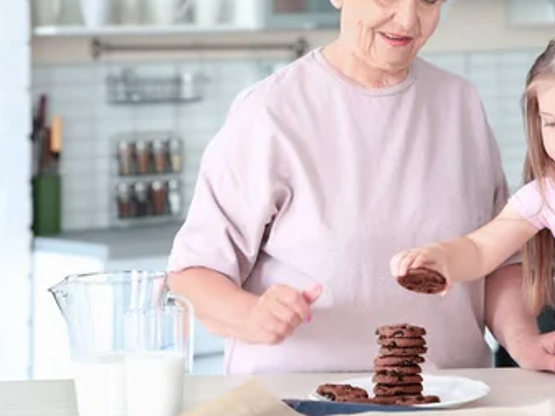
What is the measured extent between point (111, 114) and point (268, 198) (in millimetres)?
2309

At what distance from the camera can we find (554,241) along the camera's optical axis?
8.05 ft

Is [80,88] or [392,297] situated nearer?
[392,297]

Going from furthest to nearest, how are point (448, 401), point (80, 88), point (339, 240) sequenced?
point (80, 88), point (339, 240), point (448, 401)

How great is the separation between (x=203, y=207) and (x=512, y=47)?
3.21 m

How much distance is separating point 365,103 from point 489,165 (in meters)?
0.24

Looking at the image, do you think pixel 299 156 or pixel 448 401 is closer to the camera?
pixel 448 401

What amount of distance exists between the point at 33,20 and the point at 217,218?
2.09 metres

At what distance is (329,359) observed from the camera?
2503 millimetres

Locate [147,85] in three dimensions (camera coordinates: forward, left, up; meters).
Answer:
(4.78, 0.38, 0.36)

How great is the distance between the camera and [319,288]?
2.14 meters

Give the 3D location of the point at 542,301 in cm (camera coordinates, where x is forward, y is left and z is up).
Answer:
(247, -40, -14)

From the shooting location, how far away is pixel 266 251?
2546mm

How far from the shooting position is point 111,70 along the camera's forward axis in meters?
4.74

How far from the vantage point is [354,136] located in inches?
100

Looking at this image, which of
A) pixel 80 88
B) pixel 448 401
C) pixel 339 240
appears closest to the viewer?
pixel 448 401

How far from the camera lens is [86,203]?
15.5ft

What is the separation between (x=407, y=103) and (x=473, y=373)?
0.52 meters

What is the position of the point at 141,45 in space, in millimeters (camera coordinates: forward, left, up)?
(4771, 400, 477)

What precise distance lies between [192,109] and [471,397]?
2.94 metres

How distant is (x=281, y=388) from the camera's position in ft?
7.13

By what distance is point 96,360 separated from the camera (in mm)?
1896
